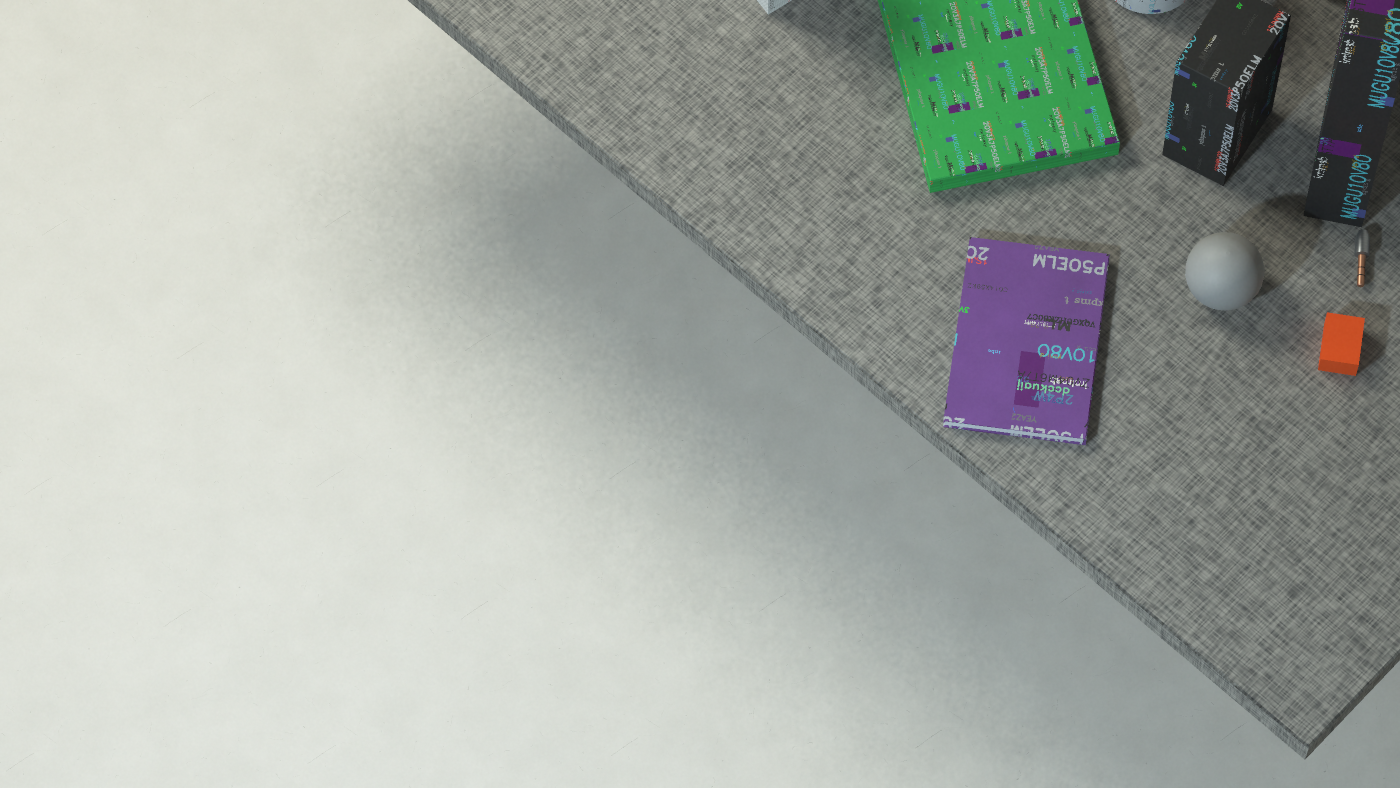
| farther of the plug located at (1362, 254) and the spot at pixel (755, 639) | spot at pixel (755, 639) |
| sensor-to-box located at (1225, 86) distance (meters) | 3.22 |
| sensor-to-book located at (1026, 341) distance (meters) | 3.29 |
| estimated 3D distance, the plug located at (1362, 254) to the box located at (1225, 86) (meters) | 0.21 |
